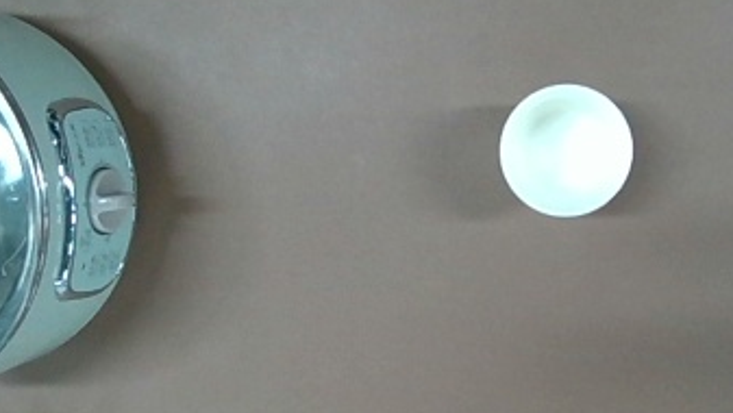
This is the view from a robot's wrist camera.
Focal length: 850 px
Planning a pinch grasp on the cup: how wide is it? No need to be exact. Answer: around 0.08 m
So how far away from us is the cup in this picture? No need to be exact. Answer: around 0.52 m
